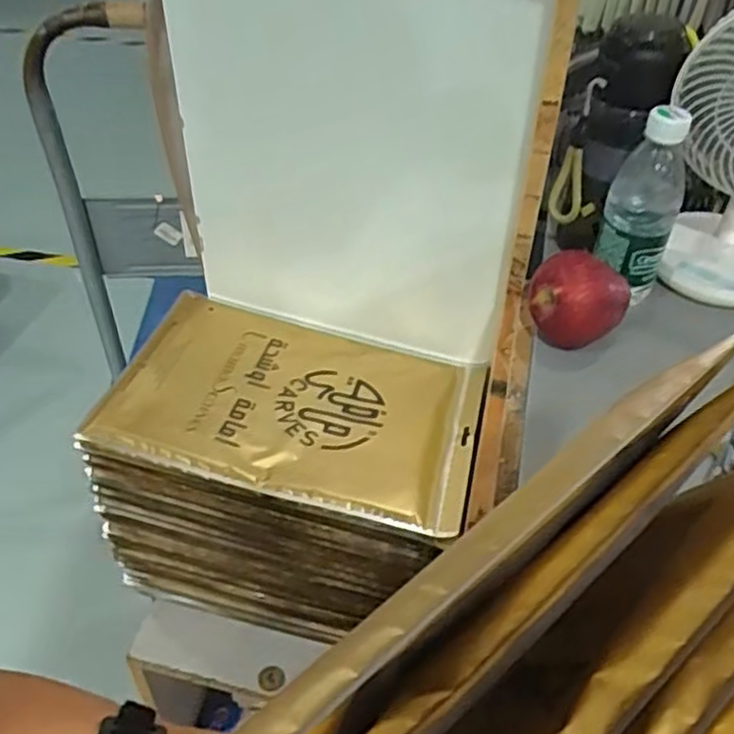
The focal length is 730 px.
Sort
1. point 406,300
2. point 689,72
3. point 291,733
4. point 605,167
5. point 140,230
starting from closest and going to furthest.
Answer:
point 291,733 → point 689,72 → point 605,167 → point 406,300 → point 140,230

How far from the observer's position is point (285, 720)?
0.570 ft

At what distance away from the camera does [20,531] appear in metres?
1.283

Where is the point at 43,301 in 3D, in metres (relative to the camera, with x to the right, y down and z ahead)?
(-0.773, -0.156, 1.738)

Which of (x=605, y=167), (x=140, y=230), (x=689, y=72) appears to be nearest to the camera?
(x=689, y=72)

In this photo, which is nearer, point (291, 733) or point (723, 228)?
point (291, 733)

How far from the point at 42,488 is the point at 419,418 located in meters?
0.883

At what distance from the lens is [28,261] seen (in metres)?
1.849

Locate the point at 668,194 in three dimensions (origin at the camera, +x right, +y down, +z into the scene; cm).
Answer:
(25.5, -14.6, 61.1)

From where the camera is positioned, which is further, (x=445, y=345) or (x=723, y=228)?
(x=445, y=345)

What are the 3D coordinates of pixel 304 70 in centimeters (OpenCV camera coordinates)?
(-6.5, -30.6, 74.8)

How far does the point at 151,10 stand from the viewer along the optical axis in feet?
2.545

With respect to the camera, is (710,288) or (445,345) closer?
(710,288)

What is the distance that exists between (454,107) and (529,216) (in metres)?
0.235

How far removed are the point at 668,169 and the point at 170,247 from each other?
703mm

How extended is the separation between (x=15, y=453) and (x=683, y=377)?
124.0 centimetres

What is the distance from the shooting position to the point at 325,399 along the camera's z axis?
0.754 meters

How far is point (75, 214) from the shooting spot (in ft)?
3.388

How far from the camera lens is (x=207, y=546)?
72.3cm

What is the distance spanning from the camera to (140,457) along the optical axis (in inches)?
26.34

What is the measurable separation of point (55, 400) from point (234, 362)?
2.847 ft

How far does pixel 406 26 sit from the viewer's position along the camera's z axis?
65.7cm

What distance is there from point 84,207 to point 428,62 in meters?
0.545
